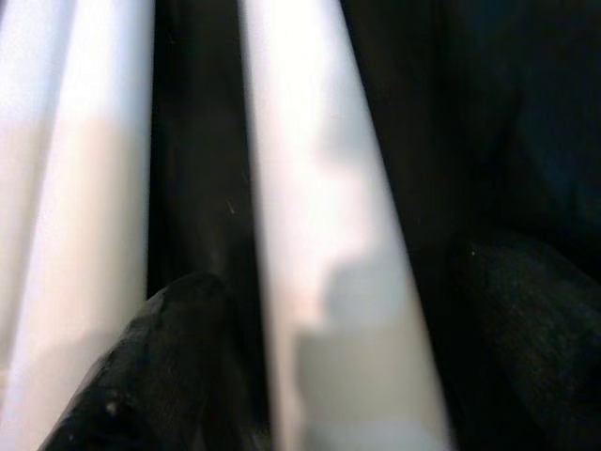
**Question:** does the camera sit more than 0.049m from the point at (66, 273)
A) Yes
B) No
**Answer:** A

**Question:** At what distance from the camera does the point at (38, 353) appear?
A) 0.055m
B) 0.032m
C) 0.093m
**Answer:** C

**Question:** Is the point at (273, 386) less than 0.075m out from the lens?
A) Yes
B) No
**Answer:** B

